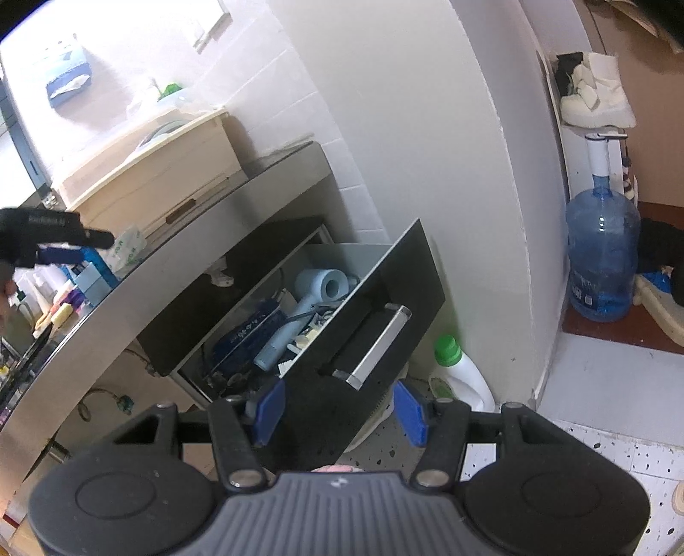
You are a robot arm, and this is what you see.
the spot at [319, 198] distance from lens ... 649 mm
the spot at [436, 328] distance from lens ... 714 mm
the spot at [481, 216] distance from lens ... 444 mm
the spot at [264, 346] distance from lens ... 611 mm
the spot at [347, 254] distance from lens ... 653 mm
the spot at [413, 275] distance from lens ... 503 mm
